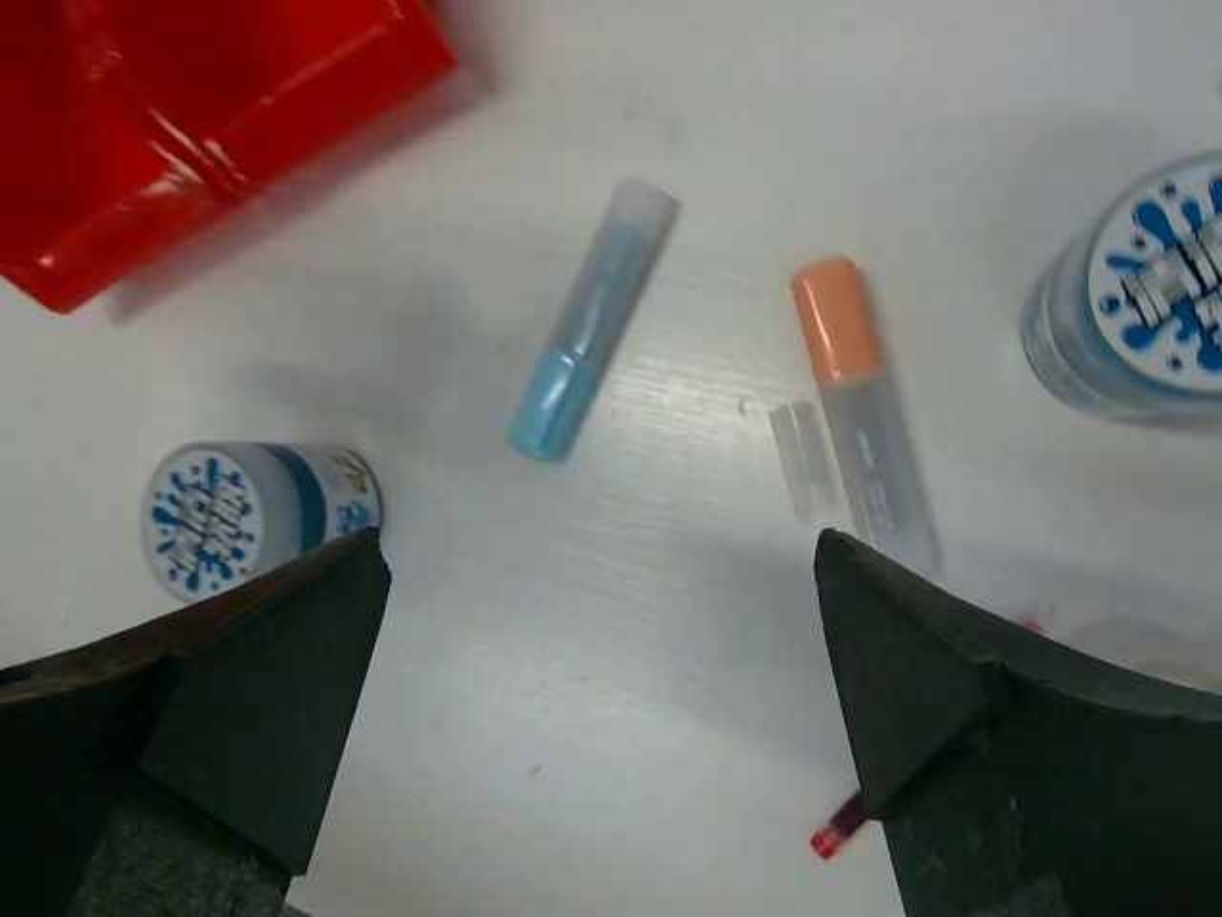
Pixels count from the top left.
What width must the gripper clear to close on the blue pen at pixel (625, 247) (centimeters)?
2.5 cm.
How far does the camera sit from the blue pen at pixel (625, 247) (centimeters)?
29.4 cm.
